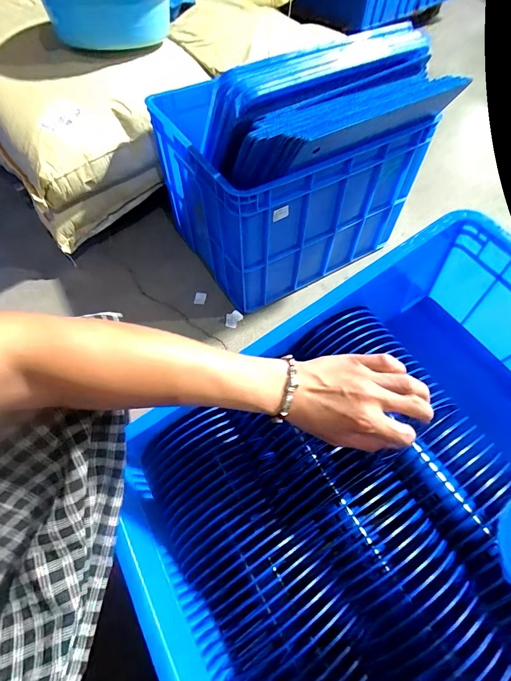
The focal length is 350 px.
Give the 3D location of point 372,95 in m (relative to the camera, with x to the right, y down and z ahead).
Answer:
(0.239, -0.499, 0.704)

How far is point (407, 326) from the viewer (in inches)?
29.62

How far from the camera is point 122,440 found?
1.242 ft

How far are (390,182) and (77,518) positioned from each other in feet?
3.185

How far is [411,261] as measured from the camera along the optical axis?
0.469 metres

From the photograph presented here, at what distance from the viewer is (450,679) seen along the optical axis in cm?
38.0

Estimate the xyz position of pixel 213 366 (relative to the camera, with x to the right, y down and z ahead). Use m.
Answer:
(-0.041, 0.025, 0.333)

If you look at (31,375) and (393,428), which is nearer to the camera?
(31,375)

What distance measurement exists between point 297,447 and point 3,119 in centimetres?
108.5

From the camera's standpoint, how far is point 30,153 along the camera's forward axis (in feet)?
2.946

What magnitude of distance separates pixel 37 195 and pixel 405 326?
3.238ft

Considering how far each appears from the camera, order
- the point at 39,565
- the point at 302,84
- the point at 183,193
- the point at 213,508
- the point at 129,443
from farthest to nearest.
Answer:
the point at 183,193 → the point at 302,84 → the point at 213,508 → the point at 129,443 → the point at 39,565

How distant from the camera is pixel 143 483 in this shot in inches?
18.94

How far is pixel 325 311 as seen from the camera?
44.0 centimetres

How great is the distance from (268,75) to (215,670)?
0.873 metres

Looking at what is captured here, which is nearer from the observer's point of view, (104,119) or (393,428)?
(393,428)

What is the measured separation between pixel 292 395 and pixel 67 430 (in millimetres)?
217

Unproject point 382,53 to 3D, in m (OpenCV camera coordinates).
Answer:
(0.272, -0.614, 0.738)

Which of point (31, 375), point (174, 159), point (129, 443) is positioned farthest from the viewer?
point (174, 159)

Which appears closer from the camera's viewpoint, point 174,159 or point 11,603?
point 11,603

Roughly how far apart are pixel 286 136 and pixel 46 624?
0.733 metres

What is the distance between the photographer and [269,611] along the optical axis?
441mm

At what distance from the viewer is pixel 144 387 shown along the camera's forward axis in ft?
1.002
